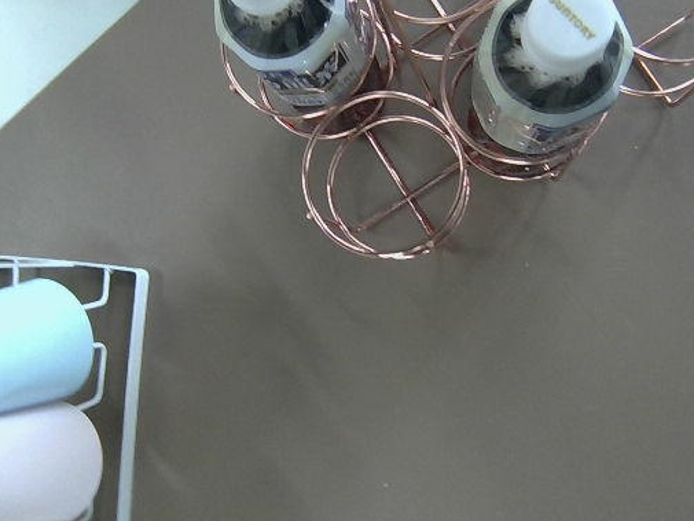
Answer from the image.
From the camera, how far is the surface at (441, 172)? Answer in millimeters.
428 millimeters
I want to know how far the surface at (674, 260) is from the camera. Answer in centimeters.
40.3 centimeters
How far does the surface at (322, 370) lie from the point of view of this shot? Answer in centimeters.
44.0 centimeters
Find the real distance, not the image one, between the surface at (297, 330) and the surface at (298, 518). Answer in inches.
5.1 inches
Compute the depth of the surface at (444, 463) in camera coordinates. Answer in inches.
16.8 inches
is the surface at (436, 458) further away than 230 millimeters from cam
yes
